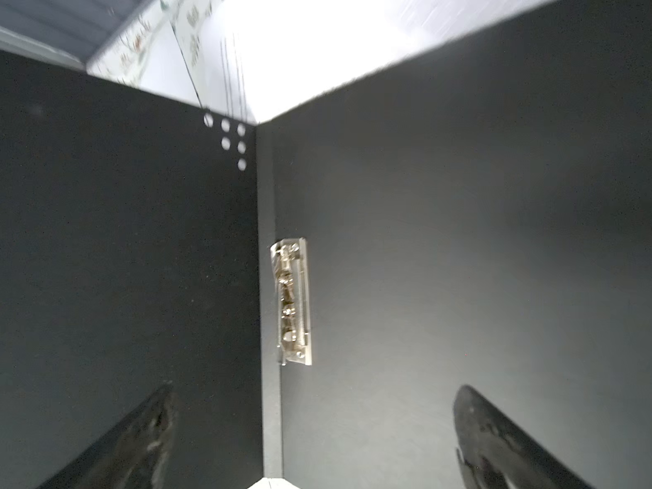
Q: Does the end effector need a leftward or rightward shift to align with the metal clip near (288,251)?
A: left
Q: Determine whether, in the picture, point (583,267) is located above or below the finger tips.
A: above
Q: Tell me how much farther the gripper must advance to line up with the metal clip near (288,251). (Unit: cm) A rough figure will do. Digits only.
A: 15
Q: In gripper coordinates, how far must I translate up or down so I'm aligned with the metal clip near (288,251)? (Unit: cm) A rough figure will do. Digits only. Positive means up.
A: -3
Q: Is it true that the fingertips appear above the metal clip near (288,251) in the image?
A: no
